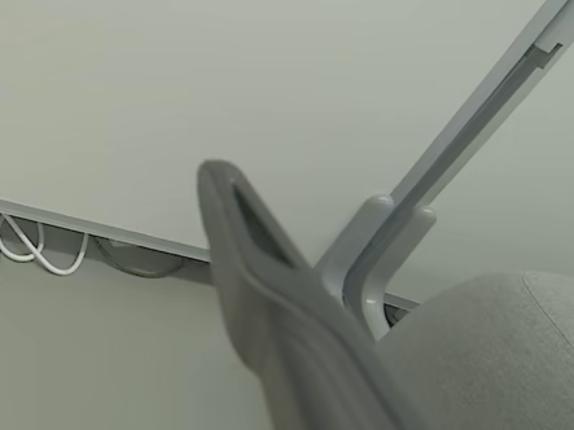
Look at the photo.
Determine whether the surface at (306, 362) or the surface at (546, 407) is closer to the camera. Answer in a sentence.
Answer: It looks like the surface at (306, 362) is nearer.
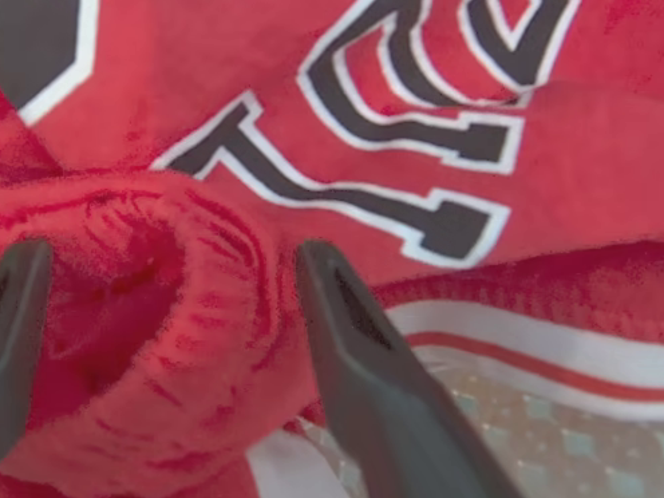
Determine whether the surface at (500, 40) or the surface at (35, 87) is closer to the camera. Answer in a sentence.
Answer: It looks like the surface at (35, 87) is nearer.
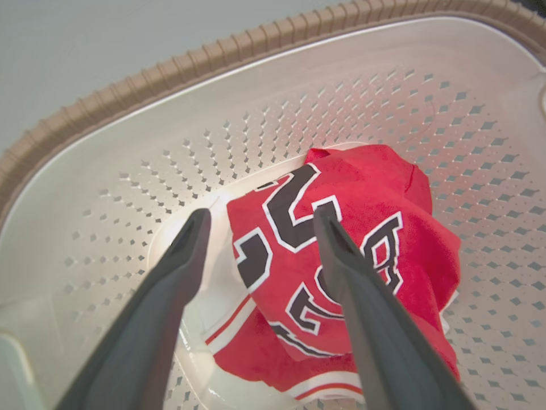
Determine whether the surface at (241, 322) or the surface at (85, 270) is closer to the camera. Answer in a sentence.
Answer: It looks like the surface at (85, 270) is nearer.
